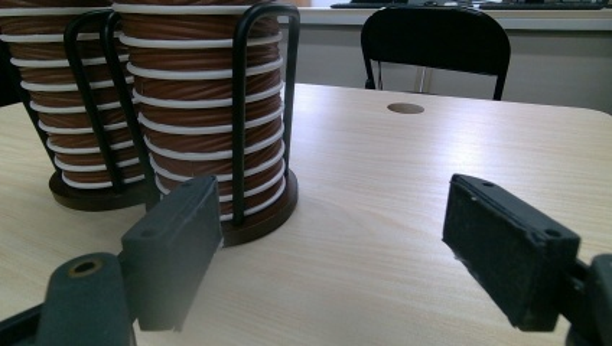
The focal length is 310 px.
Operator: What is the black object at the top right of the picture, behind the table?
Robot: It is a black chair with a curved backrest.
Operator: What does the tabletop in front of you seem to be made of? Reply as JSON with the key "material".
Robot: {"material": "light wood or wood laminate"}
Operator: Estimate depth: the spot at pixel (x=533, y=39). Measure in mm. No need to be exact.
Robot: 1278 millimeters
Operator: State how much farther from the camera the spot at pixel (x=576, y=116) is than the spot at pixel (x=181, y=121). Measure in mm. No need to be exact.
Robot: 240 millimeters
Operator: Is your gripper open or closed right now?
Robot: My gripper is open, with its two fingers spread well apart.
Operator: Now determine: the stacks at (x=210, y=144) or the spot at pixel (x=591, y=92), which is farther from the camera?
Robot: the spot at pixel (x=591, y=92)
